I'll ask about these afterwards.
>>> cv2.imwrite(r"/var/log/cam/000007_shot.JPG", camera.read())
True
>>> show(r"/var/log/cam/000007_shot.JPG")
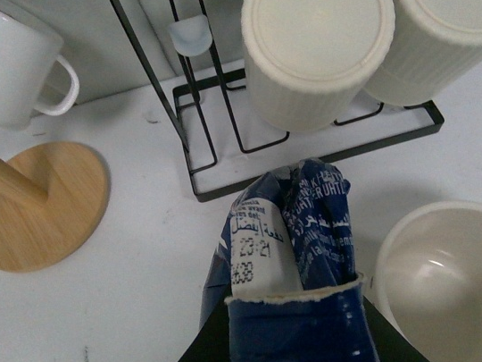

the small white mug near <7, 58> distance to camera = 8.2 inches
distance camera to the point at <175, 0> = 10.4 inches
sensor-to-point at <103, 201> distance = 12.3 inches
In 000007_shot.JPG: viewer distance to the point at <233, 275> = 2.5 inches
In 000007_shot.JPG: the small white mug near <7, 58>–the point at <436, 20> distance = 9.2 inches
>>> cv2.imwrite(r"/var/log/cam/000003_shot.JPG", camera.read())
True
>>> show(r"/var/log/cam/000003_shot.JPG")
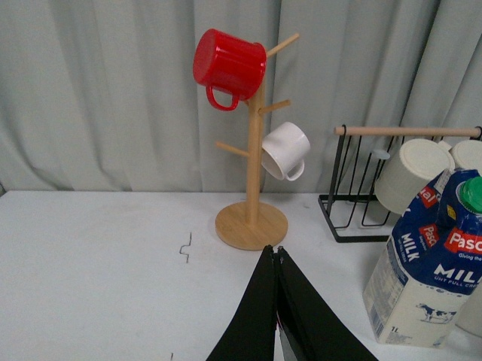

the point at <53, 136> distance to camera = 20.8 inches
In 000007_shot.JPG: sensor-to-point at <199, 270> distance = 11.0 inches
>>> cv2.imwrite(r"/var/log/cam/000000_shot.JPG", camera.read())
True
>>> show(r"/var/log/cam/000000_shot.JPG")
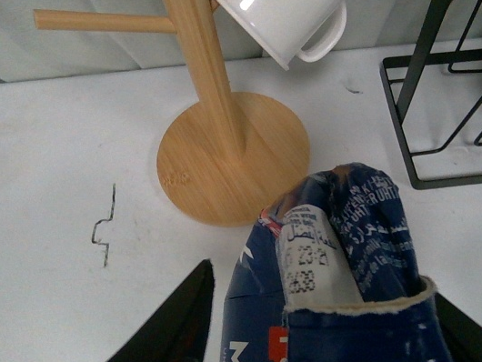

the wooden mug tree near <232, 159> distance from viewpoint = 11.3 inches
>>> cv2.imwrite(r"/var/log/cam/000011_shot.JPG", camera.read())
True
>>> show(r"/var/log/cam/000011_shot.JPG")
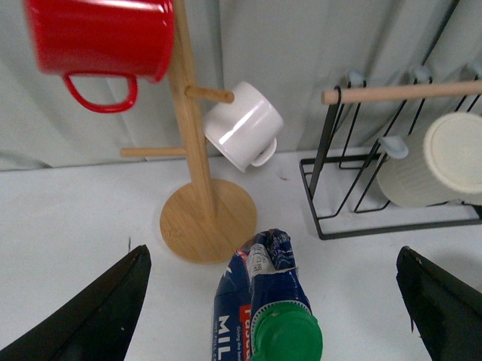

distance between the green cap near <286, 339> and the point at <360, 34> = 12.1 inches
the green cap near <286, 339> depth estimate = 4.9 inches
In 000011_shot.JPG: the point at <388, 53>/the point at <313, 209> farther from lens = The point at <313, 209>
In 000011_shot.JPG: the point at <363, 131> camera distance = 16.5 inches
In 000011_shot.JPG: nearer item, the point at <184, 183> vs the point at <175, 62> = The point at <175, 62>
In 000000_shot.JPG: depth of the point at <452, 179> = 10.5 inches
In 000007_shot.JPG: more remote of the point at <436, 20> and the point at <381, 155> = The point at <381, 155>
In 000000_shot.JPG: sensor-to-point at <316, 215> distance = 2.8 inches
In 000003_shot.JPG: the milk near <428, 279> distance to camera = 10.8 inches
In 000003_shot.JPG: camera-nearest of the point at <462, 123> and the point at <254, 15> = The point at <254, 15>
